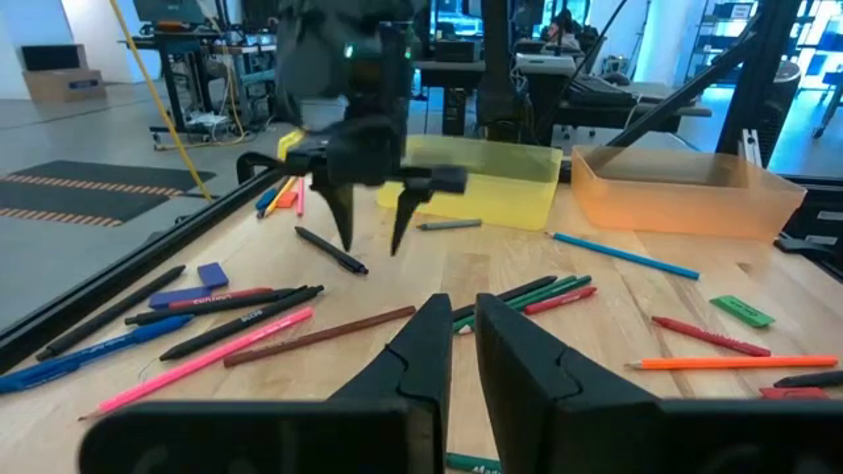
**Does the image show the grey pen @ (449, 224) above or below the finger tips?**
above

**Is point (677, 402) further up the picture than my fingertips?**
no

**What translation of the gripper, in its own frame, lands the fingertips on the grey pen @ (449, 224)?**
right 2 cm, down 11 cm and forward 43 cm

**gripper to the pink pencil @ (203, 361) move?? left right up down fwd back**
left 18 cm, down 14 cm and forward 17 cm

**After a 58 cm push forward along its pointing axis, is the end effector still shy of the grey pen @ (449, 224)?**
no

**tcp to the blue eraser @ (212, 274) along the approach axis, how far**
29 cm

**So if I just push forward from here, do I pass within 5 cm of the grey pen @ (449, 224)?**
no

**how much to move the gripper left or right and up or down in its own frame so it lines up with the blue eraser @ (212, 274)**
left 22 cm and down 12 cm

